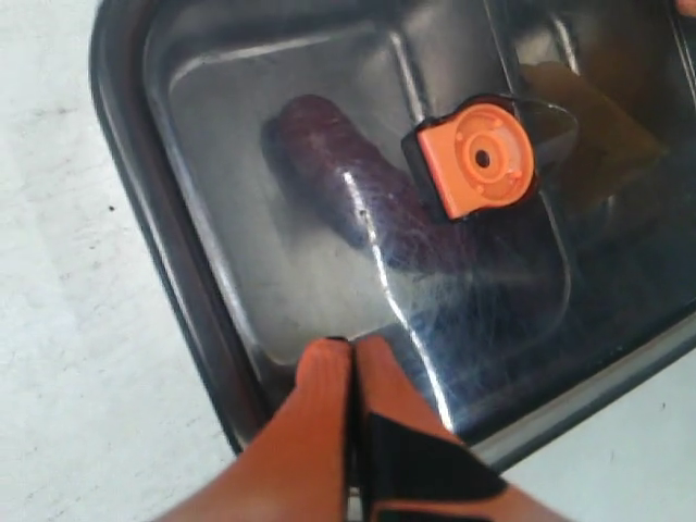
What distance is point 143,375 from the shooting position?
18.4 cm

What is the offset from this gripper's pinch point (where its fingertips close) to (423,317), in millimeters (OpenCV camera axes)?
(29, 0, 93)

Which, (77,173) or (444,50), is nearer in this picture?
(77,173)

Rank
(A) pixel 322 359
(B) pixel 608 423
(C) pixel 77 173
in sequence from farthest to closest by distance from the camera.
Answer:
(B) pixel 608 423, (C) pixel 77 173, (A) pixel 322 359

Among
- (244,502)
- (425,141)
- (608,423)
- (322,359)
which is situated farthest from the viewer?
(608,423)

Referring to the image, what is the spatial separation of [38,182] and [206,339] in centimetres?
9.2

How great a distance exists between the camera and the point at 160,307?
0.19 meters

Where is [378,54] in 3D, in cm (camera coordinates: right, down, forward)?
(1.4, -7.5, 22.1)

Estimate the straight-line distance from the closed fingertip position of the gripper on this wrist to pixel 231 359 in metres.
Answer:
0.03

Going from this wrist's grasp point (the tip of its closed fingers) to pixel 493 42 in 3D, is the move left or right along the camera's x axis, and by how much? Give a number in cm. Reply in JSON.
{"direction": "right", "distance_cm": 5.0}

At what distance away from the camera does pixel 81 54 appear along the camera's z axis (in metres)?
0.18

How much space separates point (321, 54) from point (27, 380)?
154 millimetres

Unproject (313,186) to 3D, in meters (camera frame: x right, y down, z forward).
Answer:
(-0.012, -0.019, 0.203)

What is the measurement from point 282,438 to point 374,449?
0.52 inches

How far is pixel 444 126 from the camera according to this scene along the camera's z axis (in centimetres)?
15.3

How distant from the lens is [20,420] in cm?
17.1

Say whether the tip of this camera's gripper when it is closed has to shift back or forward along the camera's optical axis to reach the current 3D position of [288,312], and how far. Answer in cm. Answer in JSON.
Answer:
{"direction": "forward", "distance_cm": 8.1}

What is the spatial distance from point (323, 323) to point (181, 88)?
0.10m

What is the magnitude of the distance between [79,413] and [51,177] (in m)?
0.08

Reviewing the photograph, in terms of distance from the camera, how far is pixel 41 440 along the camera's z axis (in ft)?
0.56

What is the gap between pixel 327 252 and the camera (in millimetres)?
208

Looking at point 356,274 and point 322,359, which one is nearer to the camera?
point 322,359

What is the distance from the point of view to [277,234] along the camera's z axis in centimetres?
20.1

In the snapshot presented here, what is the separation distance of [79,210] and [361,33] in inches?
4.97

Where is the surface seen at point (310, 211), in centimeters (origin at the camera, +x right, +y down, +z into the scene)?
(-1.4, -1.0, 20.6)

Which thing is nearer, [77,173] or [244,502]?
[244,502]

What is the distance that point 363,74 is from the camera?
0.22 metres
